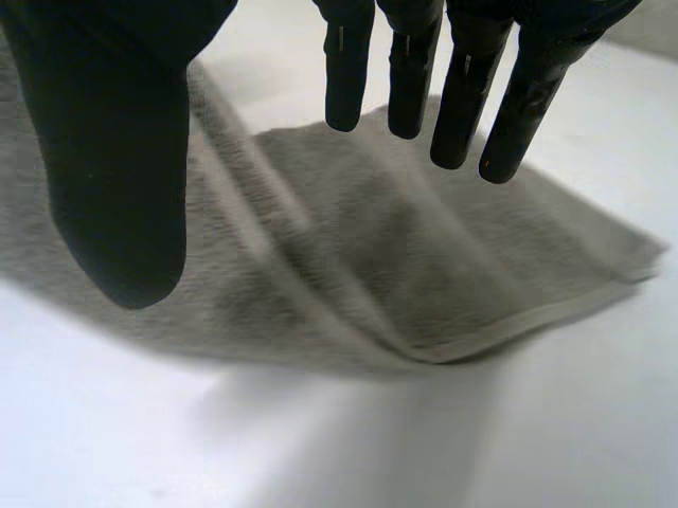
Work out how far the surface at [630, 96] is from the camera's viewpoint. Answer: 18.6 in
